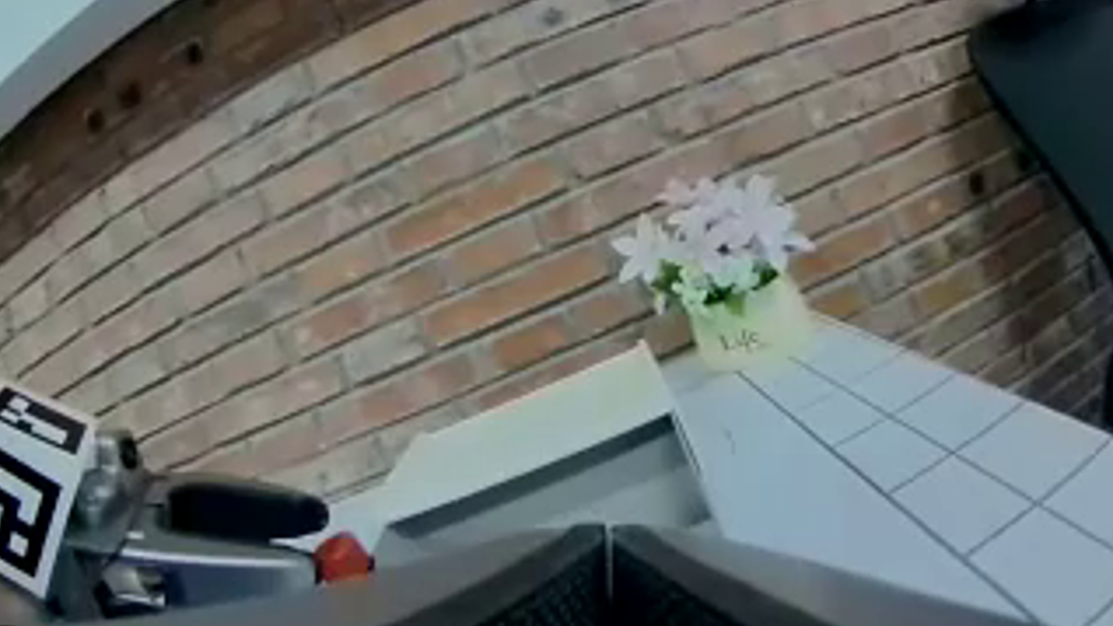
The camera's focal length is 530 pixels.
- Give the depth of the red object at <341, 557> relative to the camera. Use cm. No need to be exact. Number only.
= 26
